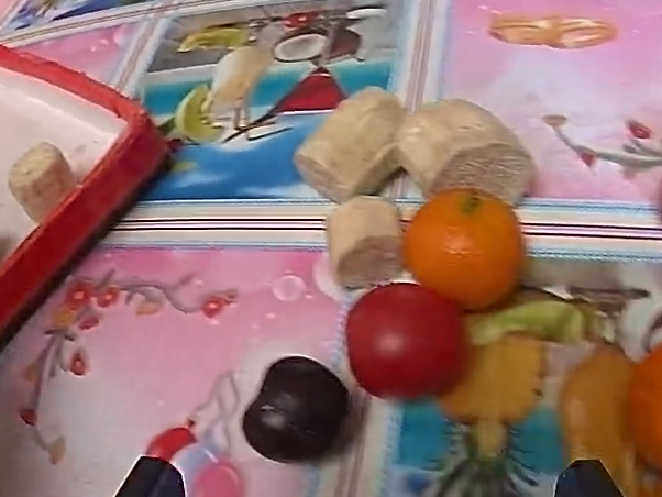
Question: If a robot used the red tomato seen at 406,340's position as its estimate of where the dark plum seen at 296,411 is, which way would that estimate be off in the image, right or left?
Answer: right

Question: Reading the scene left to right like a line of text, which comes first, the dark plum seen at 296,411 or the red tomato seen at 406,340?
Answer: the dark plum

